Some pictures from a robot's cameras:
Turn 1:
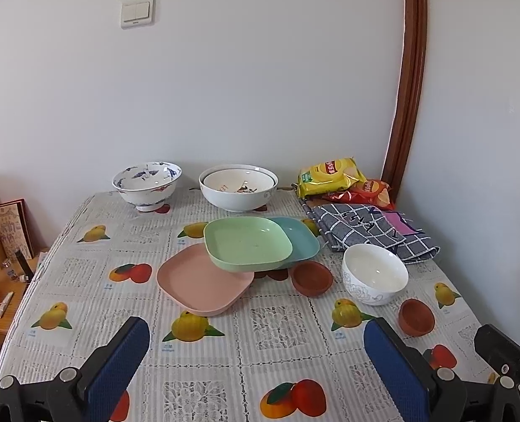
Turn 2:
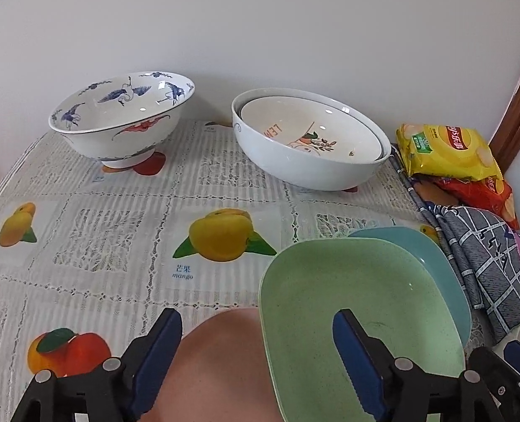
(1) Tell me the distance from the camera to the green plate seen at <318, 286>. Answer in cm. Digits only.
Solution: 16.2
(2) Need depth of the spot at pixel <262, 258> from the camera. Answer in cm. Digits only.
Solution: 21.9
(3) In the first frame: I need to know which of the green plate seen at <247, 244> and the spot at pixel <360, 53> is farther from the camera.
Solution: spot at pixel <360, 53>
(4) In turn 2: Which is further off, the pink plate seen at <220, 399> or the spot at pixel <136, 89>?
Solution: spot at pixel <136, 89>
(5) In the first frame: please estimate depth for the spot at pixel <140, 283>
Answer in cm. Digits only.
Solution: 39.6
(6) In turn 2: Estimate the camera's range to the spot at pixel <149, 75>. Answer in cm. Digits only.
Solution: 31.0
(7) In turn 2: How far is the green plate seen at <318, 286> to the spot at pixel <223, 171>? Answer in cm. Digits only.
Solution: 18.6
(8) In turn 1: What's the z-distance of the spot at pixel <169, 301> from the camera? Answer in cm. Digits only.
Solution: 37.0
